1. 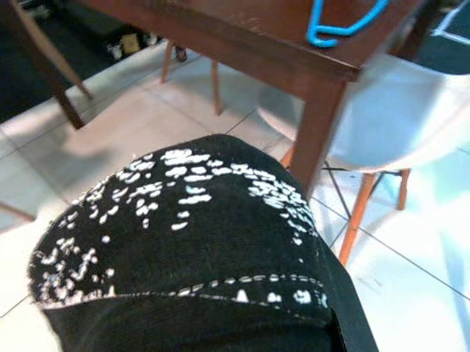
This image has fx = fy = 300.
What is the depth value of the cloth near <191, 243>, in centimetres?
7.1 cm.
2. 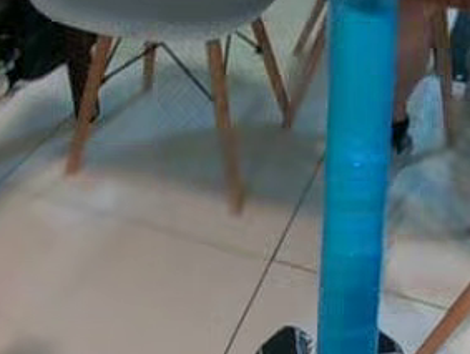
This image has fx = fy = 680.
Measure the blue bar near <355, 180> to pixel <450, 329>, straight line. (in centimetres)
103.4 cm.
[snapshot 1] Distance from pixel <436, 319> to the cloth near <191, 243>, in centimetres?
103.6 cm.
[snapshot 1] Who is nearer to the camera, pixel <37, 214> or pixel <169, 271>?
Pixel <169, 271>.
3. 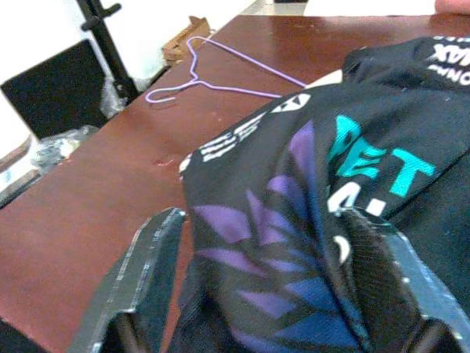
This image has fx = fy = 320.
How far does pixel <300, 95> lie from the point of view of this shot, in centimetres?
17.2 cm.
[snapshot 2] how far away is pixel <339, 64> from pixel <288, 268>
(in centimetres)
114.2 cm.
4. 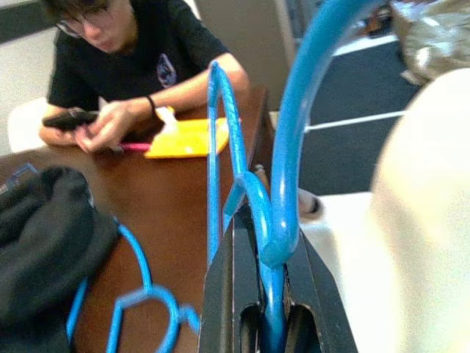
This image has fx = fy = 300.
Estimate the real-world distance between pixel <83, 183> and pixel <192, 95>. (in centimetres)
30.0 cm.
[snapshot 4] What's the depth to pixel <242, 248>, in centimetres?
7.8 cm.
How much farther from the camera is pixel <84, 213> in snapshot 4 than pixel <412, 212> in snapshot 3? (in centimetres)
24.0 cm.
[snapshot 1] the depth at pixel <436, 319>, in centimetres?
83.4 cm.
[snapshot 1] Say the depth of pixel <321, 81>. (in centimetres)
34.8 cm.
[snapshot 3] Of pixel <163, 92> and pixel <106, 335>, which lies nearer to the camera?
Pixel <106, 335>.
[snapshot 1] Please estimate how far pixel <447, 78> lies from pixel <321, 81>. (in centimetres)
61.2 cm.
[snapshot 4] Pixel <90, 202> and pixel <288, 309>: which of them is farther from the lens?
Pixel <90, 202>.
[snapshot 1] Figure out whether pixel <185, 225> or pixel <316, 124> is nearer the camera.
Pixel <185, 225>.
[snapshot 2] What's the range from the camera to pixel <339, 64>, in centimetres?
7.0 cm.
